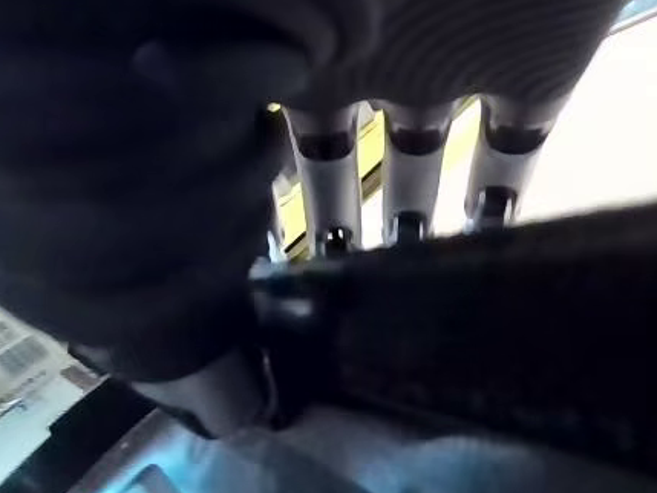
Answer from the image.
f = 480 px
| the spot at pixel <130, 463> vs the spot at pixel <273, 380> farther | The spot at pixel <130, 463>. |
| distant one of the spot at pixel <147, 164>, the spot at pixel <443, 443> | The spot at pixel <443, 443>. |
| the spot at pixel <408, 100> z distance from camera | 9.1 centimetres. |
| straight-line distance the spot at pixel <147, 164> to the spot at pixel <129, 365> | 4.2 centimetres. |
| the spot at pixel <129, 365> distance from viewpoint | 8.6 centimetres. |
